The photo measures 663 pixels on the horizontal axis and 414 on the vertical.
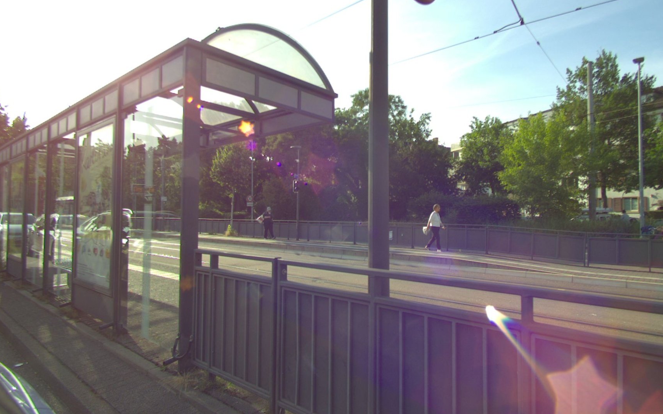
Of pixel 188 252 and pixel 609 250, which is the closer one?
pixel 609 250

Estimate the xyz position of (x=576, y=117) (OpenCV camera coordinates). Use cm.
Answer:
(2199, -782, 3467)

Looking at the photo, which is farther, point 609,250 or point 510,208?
point 510,208

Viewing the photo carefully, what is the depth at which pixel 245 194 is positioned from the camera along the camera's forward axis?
38.6 metres

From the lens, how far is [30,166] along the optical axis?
265 inches

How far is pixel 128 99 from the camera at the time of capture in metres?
3.82

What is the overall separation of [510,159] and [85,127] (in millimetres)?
25340

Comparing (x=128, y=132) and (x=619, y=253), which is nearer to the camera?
(x=128, y=132)

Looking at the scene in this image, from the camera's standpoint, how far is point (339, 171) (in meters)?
30.3

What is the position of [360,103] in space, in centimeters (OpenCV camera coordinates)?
(15, -50, 191)

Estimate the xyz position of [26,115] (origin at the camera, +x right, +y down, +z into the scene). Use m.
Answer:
(-11.70, -3.43, 14.78)

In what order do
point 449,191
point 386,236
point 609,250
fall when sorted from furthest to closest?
point 449,191 → point 386,236 → point 609,250

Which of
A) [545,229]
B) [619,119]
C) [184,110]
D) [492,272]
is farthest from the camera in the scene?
[619,119]

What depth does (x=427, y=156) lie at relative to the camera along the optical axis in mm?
33551

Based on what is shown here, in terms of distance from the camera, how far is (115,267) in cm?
870

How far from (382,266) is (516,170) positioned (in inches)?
692

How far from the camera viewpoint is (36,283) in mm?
6934

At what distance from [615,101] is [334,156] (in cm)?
2578

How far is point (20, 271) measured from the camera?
6848mm

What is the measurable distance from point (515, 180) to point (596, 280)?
16.9 metres

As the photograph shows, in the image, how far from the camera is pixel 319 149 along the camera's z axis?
94.9ft

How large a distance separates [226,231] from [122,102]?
18932 mm

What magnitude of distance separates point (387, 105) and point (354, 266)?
400 inches
